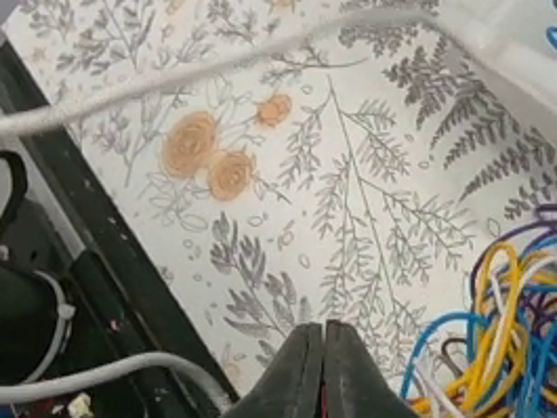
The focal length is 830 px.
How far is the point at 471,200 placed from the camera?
33.0 centimetres

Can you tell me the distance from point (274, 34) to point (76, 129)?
0.494 ft

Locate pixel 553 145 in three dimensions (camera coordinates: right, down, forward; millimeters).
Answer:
(107, -25, 317)

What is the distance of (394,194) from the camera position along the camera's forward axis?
35.5 cm

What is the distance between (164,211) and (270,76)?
3.52 inches

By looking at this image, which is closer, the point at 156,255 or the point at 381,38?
the point at 381,38

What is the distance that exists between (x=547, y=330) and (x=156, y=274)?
221 mm

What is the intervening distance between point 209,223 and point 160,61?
126 millimetres

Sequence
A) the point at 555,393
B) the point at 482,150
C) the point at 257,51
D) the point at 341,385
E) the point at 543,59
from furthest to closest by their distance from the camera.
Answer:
the point at 257,51
the point at 482,150
the point at 555,393
the point at 543,59
the point at 341,385

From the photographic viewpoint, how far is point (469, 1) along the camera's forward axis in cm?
37.0

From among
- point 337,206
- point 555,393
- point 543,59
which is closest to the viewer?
point 543,59

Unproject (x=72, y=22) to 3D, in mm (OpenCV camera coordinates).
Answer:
(-139, -126, 572)

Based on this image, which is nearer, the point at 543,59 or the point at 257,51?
the point at 543,59

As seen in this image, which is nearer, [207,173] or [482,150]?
[482,150]

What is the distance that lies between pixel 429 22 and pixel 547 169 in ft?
0.318

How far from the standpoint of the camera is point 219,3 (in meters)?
0.480

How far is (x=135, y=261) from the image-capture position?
443 mm

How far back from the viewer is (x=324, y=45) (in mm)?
416

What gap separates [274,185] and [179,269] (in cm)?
6.5

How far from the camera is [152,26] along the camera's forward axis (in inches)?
20.19

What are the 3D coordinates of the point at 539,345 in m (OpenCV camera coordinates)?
(0.087, 0.046, 0.269)

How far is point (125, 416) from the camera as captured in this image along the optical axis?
0.394m

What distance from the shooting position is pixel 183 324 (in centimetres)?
40.4
